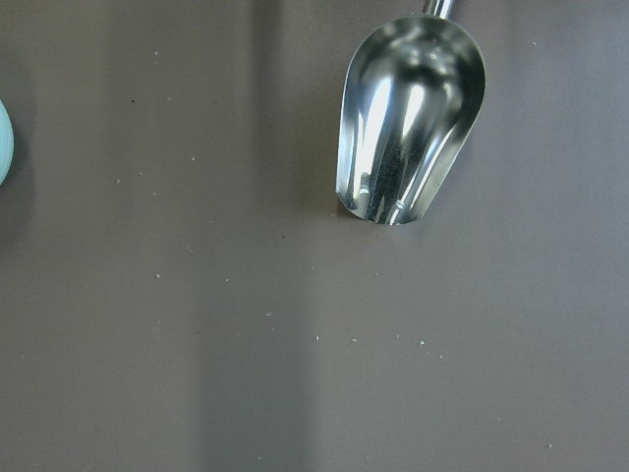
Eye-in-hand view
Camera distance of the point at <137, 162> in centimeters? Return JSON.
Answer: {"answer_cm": 37.0}
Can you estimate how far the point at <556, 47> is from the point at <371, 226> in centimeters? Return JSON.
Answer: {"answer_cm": 19.7}
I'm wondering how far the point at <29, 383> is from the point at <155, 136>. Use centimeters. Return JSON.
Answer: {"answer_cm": 22.8}
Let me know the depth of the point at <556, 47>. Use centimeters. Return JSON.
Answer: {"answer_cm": 34.7}
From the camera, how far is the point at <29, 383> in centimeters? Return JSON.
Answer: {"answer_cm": 37.3}
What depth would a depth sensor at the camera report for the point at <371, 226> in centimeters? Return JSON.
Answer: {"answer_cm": 35.5}
